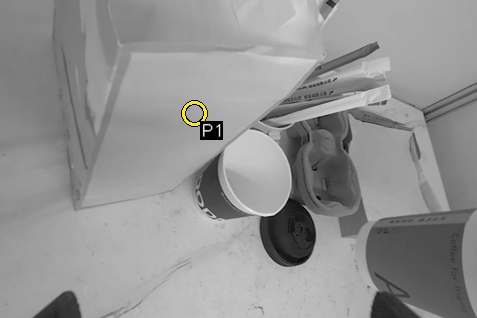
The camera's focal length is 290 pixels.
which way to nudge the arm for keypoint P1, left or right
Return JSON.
{"result": "left"}
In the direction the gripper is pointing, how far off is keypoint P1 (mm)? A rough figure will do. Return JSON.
{"result_mm": 94}
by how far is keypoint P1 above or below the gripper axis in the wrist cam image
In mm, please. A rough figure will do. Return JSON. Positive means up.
{"up_mm": 28}
